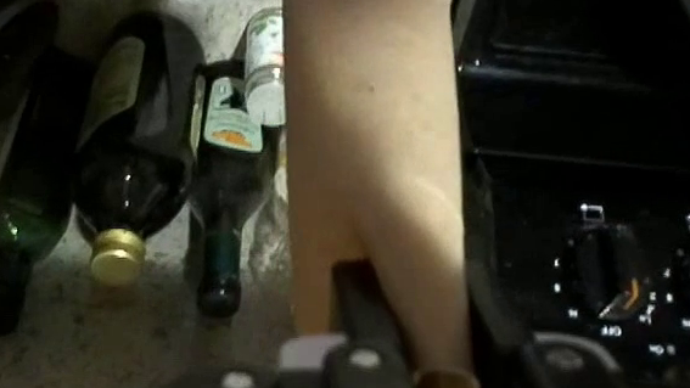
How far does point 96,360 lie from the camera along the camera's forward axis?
0.61 m

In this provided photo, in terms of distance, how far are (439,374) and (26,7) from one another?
23.86 inches

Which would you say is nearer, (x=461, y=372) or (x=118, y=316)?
(x=461, y=372)

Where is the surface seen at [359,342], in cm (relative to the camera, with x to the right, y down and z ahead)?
(0.2, 2.2, 13.5)

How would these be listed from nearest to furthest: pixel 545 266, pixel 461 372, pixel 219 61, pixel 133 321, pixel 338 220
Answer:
pixel 461 372 < pixel 338 220 < pixel 545 266 < pixel 133 321 < pixel 219 61

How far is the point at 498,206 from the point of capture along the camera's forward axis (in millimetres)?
622

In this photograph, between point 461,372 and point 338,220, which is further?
point 338,220

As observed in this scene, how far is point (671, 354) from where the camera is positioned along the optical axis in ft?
1.87

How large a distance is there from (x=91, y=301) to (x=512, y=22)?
0.39 m

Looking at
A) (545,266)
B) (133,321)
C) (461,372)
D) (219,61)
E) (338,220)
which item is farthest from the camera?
(219,61)

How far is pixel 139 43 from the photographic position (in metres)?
0.69

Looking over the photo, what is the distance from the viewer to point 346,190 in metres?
0.17

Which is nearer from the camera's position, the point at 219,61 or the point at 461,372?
the point at 461,372

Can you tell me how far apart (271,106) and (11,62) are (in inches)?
8.31

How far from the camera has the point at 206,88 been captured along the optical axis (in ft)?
2.41

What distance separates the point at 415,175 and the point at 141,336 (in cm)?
49.8

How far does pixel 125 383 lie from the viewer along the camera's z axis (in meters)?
0.60

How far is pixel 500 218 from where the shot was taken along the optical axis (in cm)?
61.5

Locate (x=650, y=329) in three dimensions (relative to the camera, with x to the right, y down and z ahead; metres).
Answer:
(0.187, 0.084, 0.576)

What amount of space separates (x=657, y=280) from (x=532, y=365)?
0.49 m

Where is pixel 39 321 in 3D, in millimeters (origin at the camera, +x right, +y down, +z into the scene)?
(-219, 92, 619)

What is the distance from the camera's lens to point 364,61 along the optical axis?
0.585 feet
